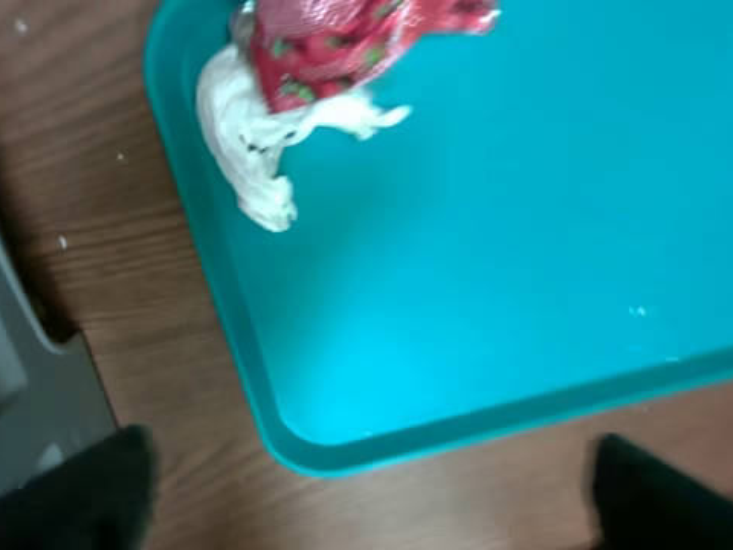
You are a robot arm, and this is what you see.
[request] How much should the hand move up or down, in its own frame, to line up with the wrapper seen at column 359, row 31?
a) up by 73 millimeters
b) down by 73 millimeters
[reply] a) up by 73 millimeters
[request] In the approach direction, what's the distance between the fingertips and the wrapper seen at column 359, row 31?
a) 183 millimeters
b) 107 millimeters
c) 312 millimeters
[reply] a) 183 millimeters
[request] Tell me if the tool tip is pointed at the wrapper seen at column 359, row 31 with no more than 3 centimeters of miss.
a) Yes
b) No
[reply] b) No
